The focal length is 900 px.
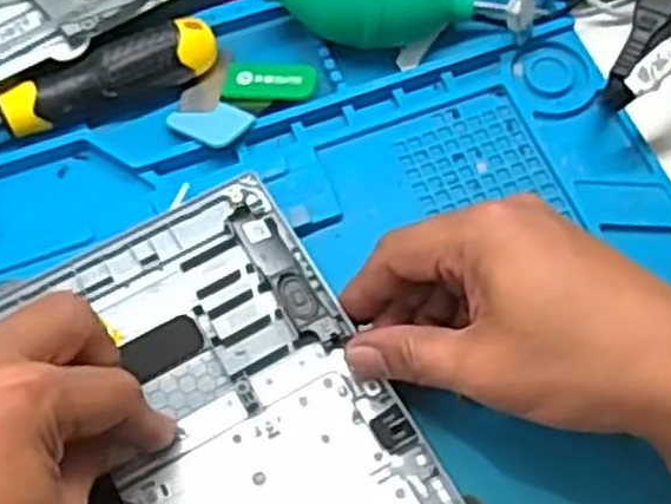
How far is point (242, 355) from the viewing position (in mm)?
391

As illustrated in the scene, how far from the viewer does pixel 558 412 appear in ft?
1.029

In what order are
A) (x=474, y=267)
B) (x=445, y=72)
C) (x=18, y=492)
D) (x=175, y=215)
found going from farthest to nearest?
(x=445, y=72), (x=175, y=215), (x=474, y=267), (x=18, y=492)

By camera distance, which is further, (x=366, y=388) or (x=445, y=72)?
(x=445, y=72)

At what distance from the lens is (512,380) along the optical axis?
0.318 metres

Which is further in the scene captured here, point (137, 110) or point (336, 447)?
point (137, 110)

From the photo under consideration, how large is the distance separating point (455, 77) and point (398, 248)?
0.144m

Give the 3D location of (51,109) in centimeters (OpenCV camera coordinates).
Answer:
(-13.1, -6.6, 43.3)

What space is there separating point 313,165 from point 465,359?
145 millimetres

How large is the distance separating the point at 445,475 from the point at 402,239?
3.89 inches

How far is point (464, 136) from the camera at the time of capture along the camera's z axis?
17.68 inches

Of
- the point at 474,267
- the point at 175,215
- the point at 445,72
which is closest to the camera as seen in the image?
the point at 474,267

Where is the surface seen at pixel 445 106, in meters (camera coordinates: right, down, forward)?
(0.056, -0.072, 0.457)

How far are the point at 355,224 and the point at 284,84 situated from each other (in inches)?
3.18

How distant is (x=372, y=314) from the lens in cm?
38.4

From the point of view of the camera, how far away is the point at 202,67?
1.484 ft

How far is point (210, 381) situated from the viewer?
387 millimetres

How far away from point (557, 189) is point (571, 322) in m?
0.142

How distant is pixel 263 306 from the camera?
400mm

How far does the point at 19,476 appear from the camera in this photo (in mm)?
283

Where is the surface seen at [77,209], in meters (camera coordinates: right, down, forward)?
(-0.120, -0.019, 0.431)

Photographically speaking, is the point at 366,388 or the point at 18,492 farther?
the point at 366,388

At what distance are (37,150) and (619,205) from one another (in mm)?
279
